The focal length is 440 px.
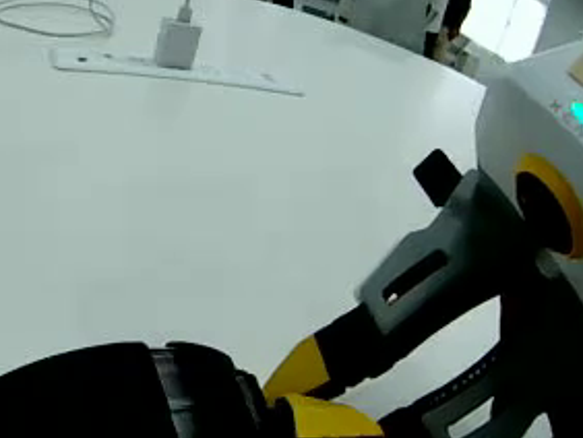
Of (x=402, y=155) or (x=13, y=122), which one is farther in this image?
(x=402, y=155)

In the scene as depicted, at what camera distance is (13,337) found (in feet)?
0.50

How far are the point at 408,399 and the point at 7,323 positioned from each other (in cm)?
20.9

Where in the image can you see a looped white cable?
(54, 11)

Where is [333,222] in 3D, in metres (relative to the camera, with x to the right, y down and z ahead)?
(0.032, 0.003, 0.330)

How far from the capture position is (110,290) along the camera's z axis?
7.74 inches

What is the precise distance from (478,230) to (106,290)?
0.16 m

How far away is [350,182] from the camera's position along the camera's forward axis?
0.39 m

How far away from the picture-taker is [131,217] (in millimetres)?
241

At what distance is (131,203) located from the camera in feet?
0.82

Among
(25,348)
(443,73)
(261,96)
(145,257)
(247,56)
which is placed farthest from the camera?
(443,73)

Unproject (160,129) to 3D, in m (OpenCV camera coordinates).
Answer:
(-0.102, -0.071, 0.332)

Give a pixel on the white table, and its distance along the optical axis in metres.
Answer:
[13,207], 0.204 metres

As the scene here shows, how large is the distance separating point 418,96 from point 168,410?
847 mm

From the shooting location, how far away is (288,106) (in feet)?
1.57

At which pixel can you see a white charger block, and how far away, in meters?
[178, 44], 0.419 meters

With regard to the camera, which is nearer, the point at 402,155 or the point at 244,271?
the point at 244,271

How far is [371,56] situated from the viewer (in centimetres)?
95.8

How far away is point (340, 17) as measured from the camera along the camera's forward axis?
333.5 cm

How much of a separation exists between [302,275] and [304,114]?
10.14 inches
